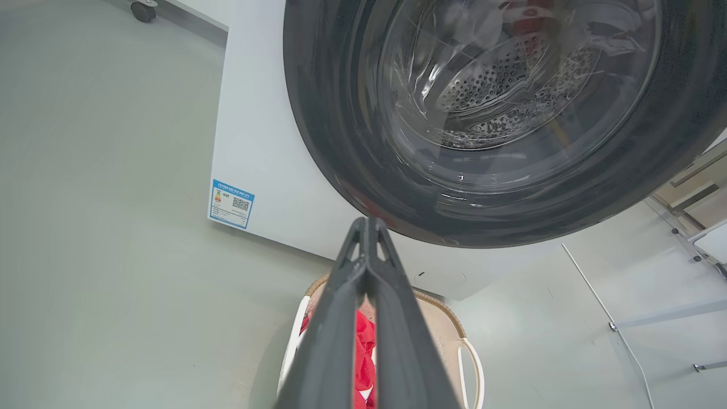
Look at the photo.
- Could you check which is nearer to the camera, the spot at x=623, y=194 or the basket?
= spot at x=623, y=194
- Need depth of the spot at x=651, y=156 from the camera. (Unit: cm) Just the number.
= 32.5
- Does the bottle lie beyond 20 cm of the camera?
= Not in this picture
